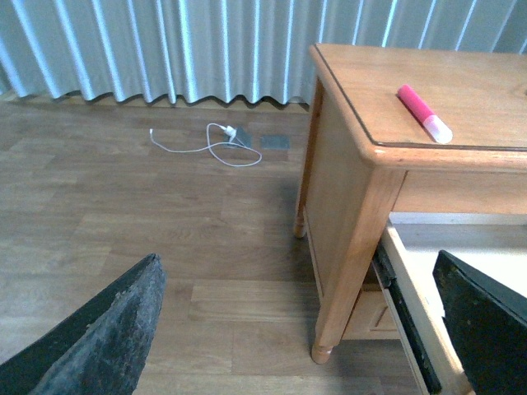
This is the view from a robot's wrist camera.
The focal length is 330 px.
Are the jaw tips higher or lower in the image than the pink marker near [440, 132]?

lower

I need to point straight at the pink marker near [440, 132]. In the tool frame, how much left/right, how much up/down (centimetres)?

right: 17.0 and down: 3.4

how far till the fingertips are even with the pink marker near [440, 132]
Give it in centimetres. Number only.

24.3

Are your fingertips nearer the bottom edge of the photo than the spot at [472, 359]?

no

